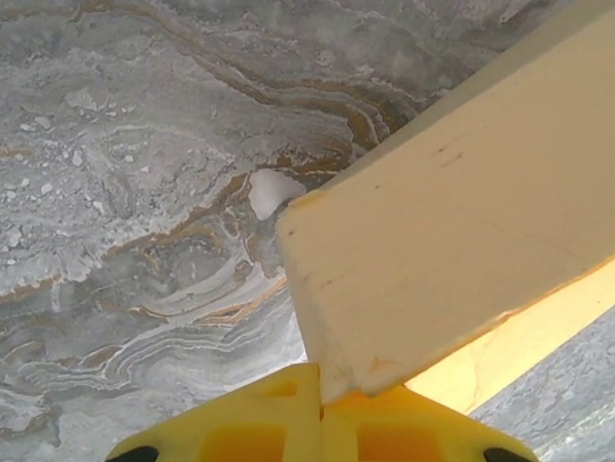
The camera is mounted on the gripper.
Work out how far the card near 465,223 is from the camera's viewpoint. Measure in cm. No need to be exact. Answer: about 9 cm
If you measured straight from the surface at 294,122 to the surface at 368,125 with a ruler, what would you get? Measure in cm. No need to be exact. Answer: about 3 cm
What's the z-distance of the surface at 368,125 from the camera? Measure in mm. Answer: about 198 mm
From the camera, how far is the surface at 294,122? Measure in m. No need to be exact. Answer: about 0.19 m
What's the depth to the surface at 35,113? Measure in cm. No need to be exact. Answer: about 18 cm
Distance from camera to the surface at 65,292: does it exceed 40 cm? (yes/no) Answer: no
